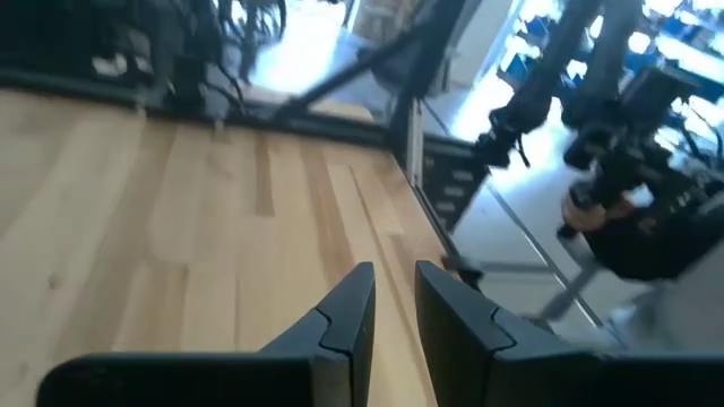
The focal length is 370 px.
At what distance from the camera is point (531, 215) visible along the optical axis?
8.046 ft

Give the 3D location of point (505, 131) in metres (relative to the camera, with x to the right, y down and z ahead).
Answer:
(0.285, -0.153, 0.739)

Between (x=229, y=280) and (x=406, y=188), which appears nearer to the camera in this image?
(x=229, y=280)

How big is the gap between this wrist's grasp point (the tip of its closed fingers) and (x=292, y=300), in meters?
0.280

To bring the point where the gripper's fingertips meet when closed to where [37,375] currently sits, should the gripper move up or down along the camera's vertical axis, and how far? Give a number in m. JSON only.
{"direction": "down", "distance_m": 0.098}

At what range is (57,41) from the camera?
528 millimetres

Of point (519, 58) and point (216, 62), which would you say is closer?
point (216, 62)

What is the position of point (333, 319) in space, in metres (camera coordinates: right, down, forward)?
(-0.006, 0.021, 0.069)

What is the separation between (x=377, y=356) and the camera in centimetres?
34.5

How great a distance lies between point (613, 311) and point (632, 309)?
4.6 cm

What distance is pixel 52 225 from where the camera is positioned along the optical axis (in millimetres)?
347

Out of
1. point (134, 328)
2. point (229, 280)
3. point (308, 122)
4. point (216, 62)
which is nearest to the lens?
point (134, 328)

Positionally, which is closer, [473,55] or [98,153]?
[98,153]

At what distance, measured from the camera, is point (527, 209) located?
251.2 centimetres

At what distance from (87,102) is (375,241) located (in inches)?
17.92

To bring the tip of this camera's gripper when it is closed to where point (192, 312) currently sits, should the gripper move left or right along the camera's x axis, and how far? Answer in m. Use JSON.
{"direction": "left", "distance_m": 0.162}

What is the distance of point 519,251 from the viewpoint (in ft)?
6.791

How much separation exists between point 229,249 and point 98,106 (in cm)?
32.8

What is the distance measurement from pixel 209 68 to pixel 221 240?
29.9cm

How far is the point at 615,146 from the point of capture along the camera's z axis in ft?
1.613

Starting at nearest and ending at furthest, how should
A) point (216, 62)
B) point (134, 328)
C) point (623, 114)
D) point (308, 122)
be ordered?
point (134, 328), point (623, 114), point (216, 62), point (308, 122)

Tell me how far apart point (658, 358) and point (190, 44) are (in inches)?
23.68

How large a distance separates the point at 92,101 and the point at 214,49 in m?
0.191

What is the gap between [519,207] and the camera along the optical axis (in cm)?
249.2

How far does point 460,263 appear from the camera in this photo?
47.8cm

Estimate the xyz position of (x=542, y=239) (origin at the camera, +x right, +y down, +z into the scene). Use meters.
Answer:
(1.103, 0.198, 2.258)

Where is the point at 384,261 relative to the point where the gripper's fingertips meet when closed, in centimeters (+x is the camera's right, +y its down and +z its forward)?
(1.4, 4.8, 34.1)
